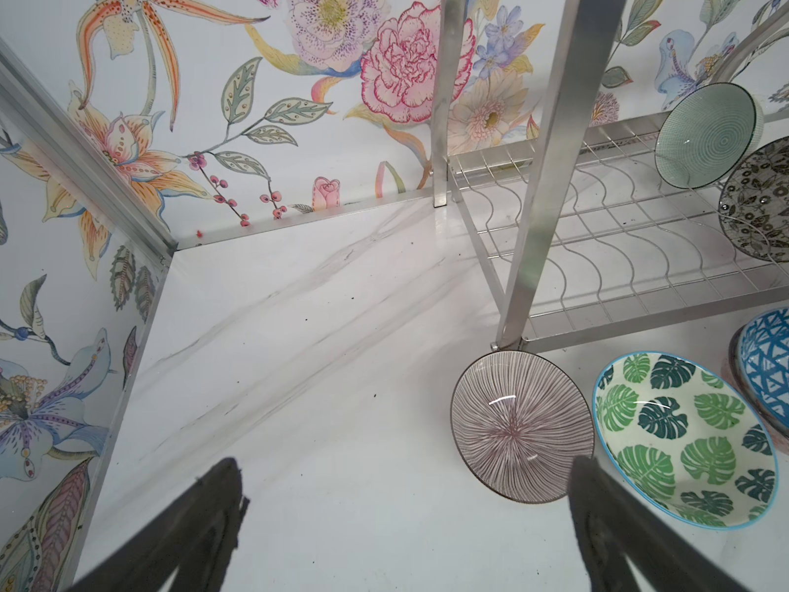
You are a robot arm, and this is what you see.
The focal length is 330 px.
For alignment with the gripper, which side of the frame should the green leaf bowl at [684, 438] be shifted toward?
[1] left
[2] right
1
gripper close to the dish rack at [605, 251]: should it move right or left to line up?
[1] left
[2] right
2
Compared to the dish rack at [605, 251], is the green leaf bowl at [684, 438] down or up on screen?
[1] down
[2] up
1
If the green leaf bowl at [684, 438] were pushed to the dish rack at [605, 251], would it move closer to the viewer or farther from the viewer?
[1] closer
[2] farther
2
